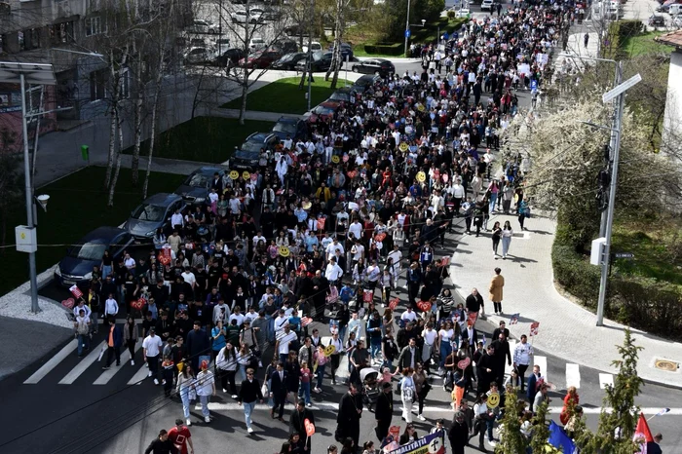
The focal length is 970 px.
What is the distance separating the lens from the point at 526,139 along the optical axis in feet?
103

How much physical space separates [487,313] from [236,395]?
25.7 ft

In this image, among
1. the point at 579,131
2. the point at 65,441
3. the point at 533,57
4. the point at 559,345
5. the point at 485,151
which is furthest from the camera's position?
the point at 533,57

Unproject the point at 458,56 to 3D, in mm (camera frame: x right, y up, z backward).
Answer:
(7154, 10419, -59375)

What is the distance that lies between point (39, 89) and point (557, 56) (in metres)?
40.9

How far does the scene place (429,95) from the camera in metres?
46.2

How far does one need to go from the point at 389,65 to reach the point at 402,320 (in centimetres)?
4050

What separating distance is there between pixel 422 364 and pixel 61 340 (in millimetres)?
8964

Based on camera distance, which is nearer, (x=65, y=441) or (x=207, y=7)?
(x=65, y=441)

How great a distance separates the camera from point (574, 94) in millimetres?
37094

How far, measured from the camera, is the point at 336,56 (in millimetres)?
56406

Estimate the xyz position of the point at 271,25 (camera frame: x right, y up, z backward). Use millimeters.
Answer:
(-3724, 10756, -52094)

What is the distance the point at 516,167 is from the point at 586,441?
21438mm

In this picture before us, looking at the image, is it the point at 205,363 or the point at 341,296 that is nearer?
the point at 205,363

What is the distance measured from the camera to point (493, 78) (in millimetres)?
52125

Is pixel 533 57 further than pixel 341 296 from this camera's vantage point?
Yes

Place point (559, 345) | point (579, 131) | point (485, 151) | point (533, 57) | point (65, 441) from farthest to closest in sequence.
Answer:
1. point (533, 57)
2. point (485, 151)
3. point (579, 131)
4. point (559, 345)
5. point (65, 441)

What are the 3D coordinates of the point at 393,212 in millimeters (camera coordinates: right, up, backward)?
(1586, 430, -29656)

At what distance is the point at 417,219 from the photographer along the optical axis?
95.1 feet

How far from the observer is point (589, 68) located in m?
43.9

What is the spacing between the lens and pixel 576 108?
29969mm

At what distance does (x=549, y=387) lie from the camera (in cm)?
1908

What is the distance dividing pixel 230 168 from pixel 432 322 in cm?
1590
